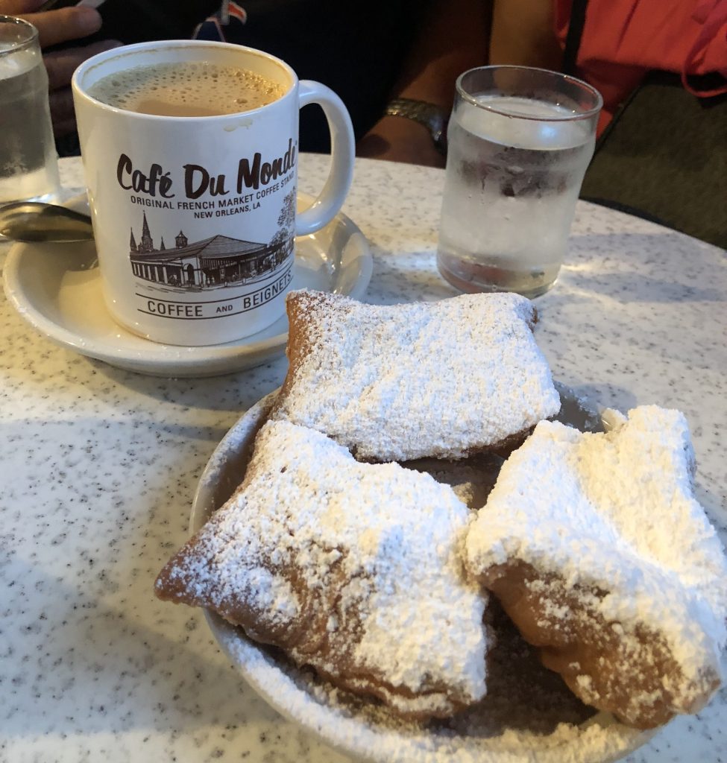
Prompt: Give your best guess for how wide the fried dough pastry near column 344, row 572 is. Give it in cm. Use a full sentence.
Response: The width of the fried dough pastry near column 344, row 572 is 8.0cm.

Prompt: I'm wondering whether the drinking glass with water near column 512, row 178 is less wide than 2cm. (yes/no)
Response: no

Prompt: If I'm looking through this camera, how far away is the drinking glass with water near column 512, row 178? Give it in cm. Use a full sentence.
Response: Relative to the camera, the drinking glass with water near column 512, row 178 sits at a depth of 43.8cm.

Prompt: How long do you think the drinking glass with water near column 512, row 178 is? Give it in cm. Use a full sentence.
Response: Physically, the drinking glass with water near column 512, row 178 is about 9.2cm in length.

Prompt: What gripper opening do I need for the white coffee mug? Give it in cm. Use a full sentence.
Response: Side to side, the width of the white coffee mug is about 8.6cm.

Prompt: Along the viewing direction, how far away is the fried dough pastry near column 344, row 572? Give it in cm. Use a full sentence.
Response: The distance between the lens and the fried dough pastry near column 344, row 572 is 29.1cm.

